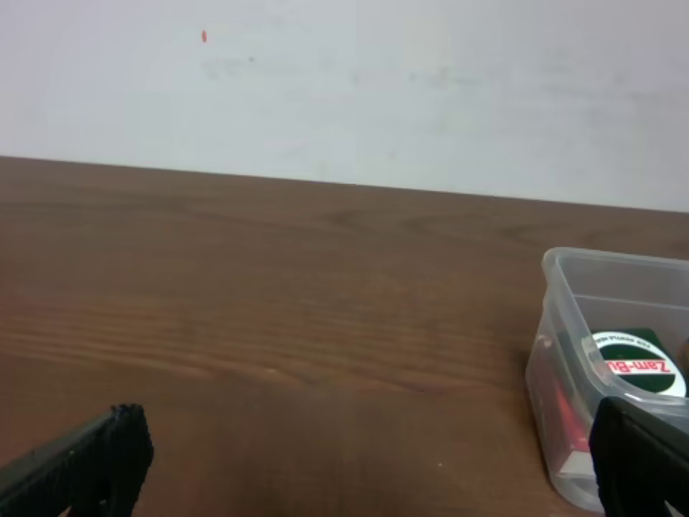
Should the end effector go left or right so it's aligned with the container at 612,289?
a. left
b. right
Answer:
b
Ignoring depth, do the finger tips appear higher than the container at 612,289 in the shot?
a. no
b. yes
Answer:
a
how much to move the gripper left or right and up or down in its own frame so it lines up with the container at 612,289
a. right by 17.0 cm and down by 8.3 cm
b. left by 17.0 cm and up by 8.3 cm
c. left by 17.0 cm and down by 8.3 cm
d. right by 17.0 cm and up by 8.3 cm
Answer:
a
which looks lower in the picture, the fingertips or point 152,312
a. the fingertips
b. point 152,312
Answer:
a
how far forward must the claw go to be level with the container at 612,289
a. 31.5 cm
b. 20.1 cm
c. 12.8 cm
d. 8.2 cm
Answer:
b
